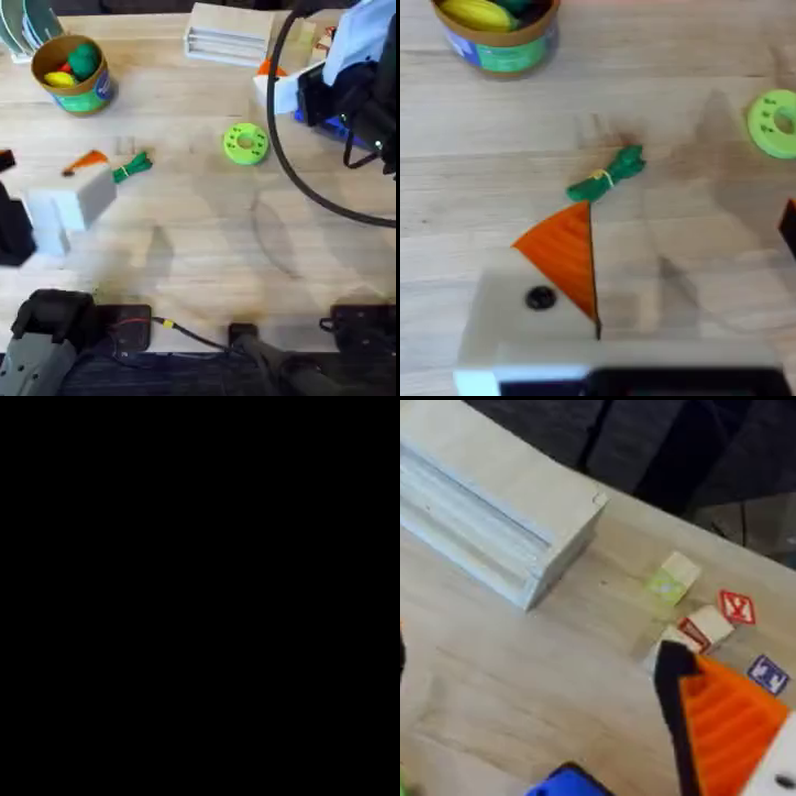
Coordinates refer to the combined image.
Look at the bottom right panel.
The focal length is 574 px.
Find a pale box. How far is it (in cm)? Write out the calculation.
Pixel: (476, 496)
Edge pixels: (431, 547), (509, 432)
Apparent size = √((509 − 431)² + (547 − 432)²) = 139 px
True size ≈ 12.1 cm
Distance from the camera = focal length × true size / apparent size = 574 × 12.1 / 139 = 50.0 cm
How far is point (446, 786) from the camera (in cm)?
36.7
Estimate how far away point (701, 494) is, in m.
2.043
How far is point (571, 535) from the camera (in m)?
0.446
